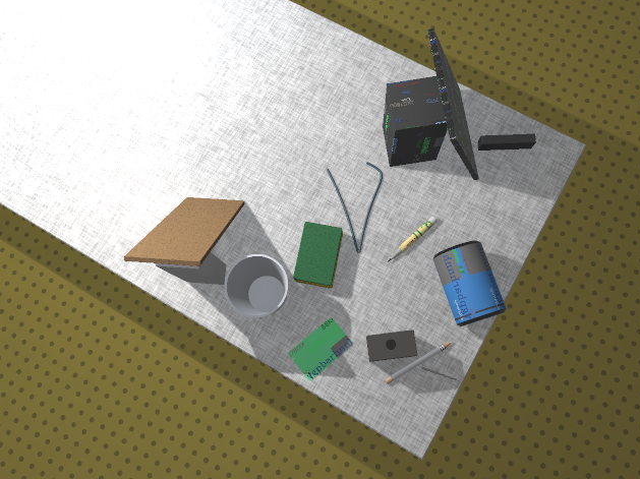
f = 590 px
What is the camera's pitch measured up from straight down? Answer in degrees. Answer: 13°.
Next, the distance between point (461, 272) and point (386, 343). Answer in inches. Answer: 6 in.
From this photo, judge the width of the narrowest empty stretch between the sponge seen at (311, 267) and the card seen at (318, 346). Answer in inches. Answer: 2 in.
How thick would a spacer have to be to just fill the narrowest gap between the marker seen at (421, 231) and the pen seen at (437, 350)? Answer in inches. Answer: 6 in.
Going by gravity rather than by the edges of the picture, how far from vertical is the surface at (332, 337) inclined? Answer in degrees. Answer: 90°.
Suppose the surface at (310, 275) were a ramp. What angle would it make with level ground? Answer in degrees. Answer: 1°.
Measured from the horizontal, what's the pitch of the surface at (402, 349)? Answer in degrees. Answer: 0°.
